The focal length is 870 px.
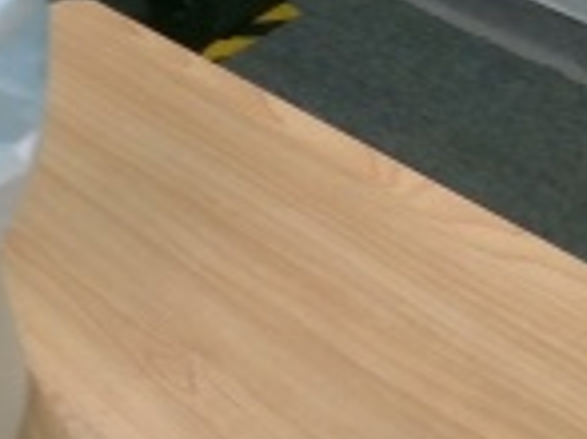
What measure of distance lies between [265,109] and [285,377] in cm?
19.7

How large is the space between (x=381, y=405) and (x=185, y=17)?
55.23 inches

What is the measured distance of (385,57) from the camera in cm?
161.1

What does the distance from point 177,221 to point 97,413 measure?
0.125m

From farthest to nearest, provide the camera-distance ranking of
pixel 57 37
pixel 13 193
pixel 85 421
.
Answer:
pixel 57 37, pixel 85 421, pixel 13 193

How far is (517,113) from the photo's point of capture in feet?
4.900

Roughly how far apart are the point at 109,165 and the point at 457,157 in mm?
992

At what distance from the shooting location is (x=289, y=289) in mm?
433

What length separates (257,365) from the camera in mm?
399

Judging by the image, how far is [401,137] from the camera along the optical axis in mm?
1453

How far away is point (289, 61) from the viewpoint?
1604 mm

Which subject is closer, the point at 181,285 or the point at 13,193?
the point at 13,193

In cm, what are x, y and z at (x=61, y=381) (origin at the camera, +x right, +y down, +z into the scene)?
(-10.8, 7.5, 39.0)

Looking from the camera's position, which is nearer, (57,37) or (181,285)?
(181,285)

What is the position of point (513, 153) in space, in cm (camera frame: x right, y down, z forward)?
(34.3, -10.0, 142.4)

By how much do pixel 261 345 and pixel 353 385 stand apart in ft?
0.156

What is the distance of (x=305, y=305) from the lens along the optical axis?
426 millimetres

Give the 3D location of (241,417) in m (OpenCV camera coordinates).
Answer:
(-0.023, 0.088, 0.378)

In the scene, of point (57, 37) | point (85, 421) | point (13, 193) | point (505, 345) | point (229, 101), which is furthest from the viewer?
point (57, 37)

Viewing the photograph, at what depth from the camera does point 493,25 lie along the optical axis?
1676mm

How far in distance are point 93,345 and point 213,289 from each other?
66mm

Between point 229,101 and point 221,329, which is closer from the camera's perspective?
point 221,329

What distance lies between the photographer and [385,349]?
16.00 inches
